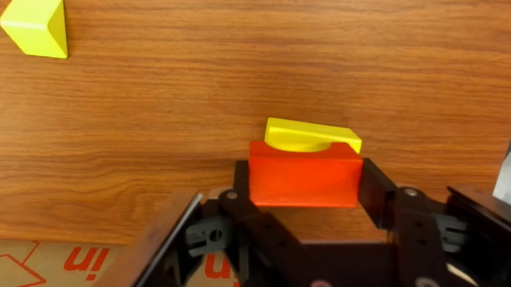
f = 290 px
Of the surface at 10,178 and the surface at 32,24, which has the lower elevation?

The surface at 10,178 is lower.

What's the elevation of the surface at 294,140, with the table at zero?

It's 2.9 centimetres up.

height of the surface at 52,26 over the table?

It's 1.7 centimetres up.

